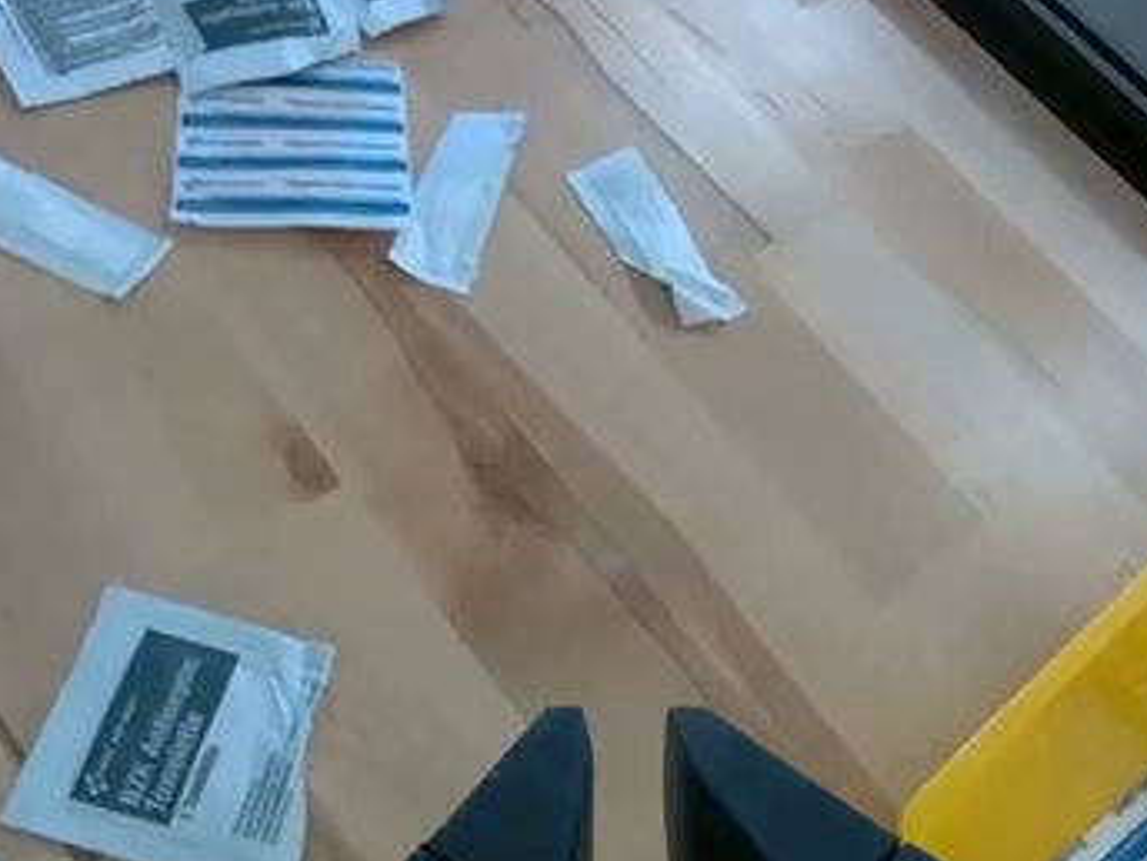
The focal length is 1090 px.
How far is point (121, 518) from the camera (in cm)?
23.2
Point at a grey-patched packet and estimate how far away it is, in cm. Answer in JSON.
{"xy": [255, 35], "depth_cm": 29.7}
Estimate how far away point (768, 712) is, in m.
0.24
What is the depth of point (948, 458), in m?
0.28
